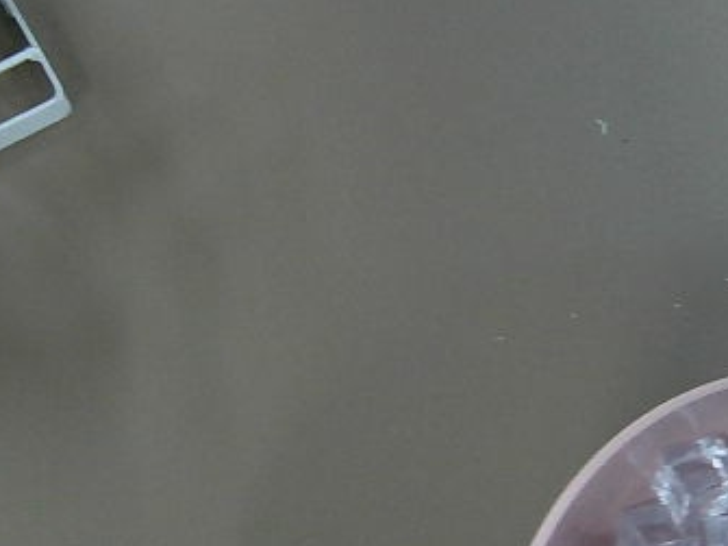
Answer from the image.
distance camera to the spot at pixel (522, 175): 16.7 inches
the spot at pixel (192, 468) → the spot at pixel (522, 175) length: 7.1 inches
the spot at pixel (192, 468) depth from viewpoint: 15.2 inches
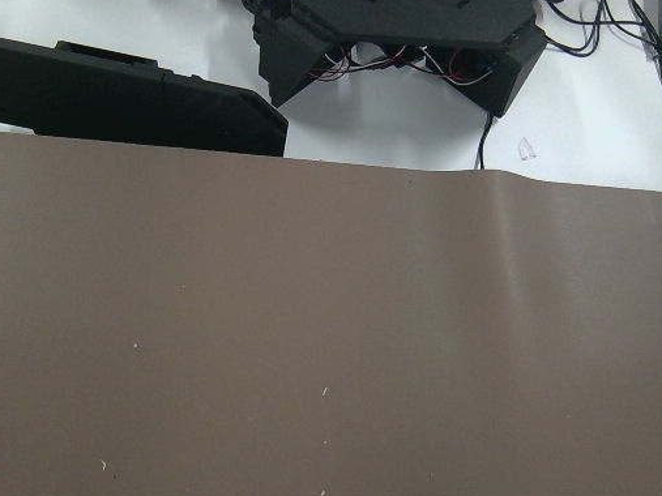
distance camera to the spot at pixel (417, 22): 23.1 inches
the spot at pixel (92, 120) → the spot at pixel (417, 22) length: 12.5 inches
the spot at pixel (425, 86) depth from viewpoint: 28.4 inches
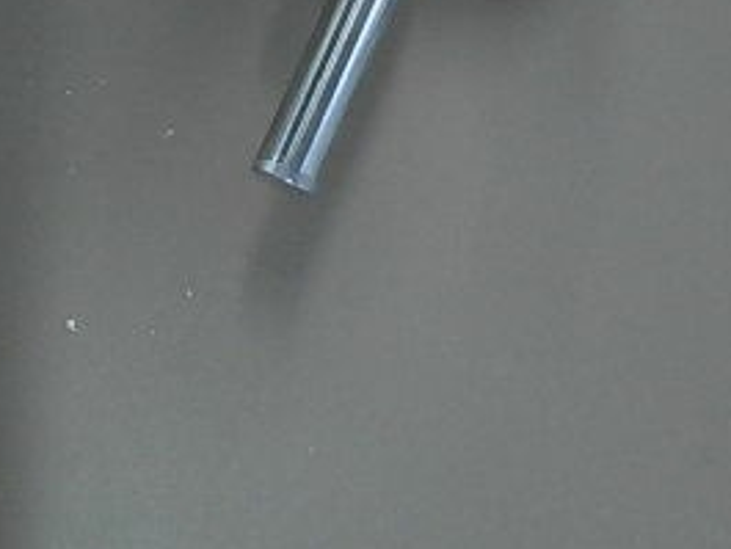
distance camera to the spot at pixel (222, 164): 15.5 inches
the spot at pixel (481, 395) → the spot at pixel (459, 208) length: 2.3 inches
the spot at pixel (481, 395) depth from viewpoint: 16.1 inches
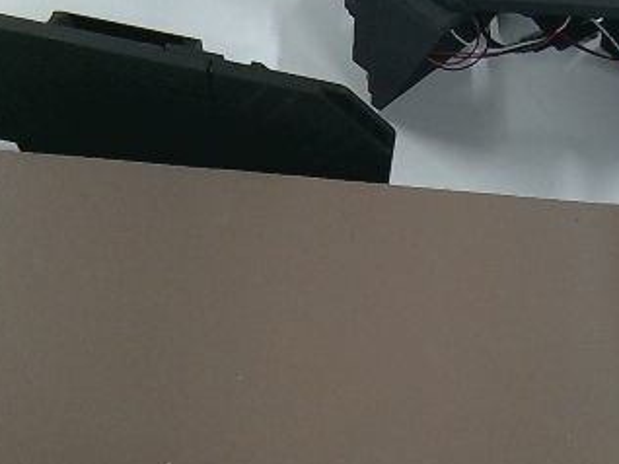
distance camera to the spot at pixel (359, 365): 19.1 inches
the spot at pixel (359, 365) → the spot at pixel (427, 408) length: 1.7 inches
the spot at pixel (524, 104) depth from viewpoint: 27.4 inches
